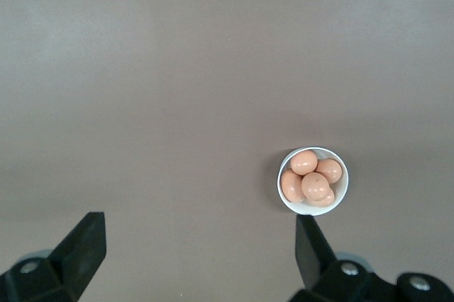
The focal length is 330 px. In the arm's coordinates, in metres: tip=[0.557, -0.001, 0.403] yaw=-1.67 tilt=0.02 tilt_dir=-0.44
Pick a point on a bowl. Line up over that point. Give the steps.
Bowl: pixel (322, 152)
Spot straight below the gripper: (215, 114)
Gap right in the picture ≈ 0.181 m
Gap up in the picture ≈ -0.066 m
Picture right, in the arm's axes = (cos(yaw), sin(yaw)) = (cos(-1.67), sin(-1.67)) = (-0.099, -0.995)
Picture up, in the arm's axes = (-sin(yaw), cos(yaw)) = (0.995, -0.099)
Move = gap right × picture right + gap up × picture up = 0.181 × (-0.099, -0.995) + (-0.066) × (0.995, -0.099) = (-0.084, -0.174) m
Target = tip + move = (0.557, -0.001) + (-0.084, -0.174) = (0.473, -0.175) m
Length of the move = √((-0.084)² + (-0.174)²) = 0.193 m
Lined up already (within 0.02 m)? 0.193 ≥ 0.02, so no
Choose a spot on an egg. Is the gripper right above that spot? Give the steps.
Egg: pixel (303, 162)
Spot straight below the gripper: (215, 114)
Gap right in the picture ≈ 0.144 m
Gap up in the picture ≈ -0.076 m
Picture right, in the arm's axes = (cos(yaw), sin(yaw)) = (cos(-1.67), sin(-1.67)) = (-0.099, -0.995)
Picture up, in the arm's axes = (-sin(yaw), cos(yaw)) = (0.995, -0.099)
Move = gap right × picture right + gap up × picture up = 0.144 × (-0.099, -0.995) + (-0.076) × (0.995, -0.099) = (-0.090, -0.136) m
Target = tip + move = (0.557, -0.001) + (-0.090, -0.136) = (0.467, -0.137) m
Length of the move = √((-0.090)² + (-0.136)²) = 0.163 m
Lined up (within 0.02 m)? 0.163 ≥ 0.02, so no
